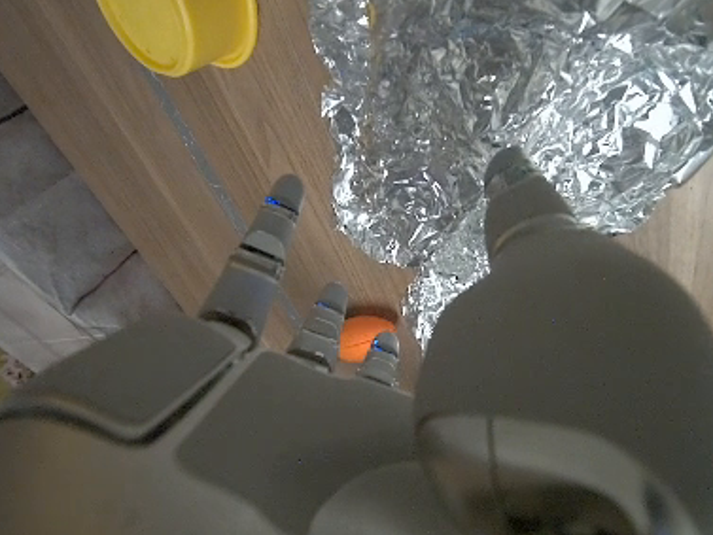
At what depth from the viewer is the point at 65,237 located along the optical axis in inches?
21.49

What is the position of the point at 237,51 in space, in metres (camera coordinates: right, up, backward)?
(-0.071, 0.122, -0.271)

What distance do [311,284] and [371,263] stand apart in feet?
0.300

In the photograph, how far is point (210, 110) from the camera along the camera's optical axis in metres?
0.333

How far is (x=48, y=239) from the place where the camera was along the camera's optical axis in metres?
0.533

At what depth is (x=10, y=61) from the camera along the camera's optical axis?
1.528 feet

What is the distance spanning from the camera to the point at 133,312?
0.595m

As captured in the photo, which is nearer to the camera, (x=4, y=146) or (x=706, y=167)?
(x=706, y=167)

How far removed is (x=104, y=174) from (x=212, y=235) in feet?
0.518

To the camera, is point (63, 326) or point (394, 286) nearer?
point (394, 286)

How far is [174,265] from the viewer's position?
1.848 feet

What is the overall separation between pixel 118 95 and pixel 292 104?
7.96 inches

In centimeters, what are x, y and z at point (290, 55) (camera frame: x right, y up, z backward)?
(-3.8, 11.6, -25.9)

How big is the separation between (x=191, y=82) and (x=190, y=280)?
0.966 feet

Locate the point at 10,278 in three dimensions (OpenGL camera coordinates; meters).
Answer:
(-0.375, -0.012, -0.507)

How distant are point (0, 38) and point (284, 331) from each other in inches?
14.78

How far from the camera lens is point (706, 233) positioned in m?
0.180

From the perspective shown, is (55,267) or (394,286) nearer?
(394,286)

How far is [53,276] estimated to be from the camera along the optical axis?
1.754 ft

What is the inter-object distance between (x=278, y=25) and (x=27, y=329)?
46.0 cm

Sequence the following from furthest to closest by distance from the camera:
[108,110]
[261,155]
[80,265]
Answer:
1. [80,265]
2. [108,110]
3. [261,155]

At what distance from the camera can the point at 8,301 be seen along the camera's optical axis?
506 millimetres

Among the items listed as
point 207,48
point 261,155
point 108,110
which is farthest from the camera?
point 108,110
